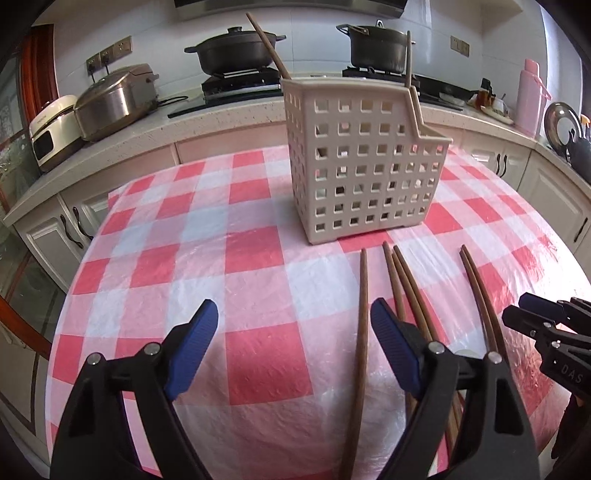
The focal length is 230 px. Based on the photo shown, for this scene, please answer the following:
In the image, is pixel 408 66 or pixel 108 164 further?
pixel 108 164

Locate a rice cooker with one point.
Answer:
(114,99)

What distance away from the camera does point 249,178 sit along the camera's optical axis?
33.4 cm

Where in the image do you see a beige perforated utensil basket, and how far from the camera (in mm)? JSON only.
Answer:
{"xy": [364, 166], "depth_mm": 171}

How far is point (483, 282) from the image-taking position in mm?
173

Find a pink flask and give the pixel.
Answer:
(530, 98)

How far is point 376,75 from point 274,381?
0.755 metres

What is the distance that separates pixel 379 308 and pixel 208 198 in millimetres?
272

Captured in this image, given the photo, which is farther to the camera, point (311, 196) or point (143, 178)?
point (143, 178)

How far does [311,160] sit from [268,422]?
18.4 cm

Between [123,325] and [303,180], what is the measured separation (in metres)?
0.214

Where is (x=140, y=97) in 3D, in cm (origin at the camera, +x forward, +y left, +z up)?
(48.4, 48.8, 46.1)

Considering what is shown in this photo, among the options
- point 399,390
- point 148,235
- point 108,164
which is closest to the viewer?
point 399,390

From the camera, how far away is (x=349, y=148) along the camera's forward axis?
0.157m

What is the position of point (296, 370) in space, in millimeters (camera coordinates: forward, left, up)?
(139, -1, -87)

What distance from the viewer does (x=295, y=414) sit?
116 millimetres

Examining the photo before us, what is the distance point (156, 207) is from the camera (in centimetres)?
29.9

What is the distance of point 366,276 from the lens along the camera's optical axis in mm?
191

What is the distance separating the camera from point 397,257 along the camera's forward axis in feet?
0.663

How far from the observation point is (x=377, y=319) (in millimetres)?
106
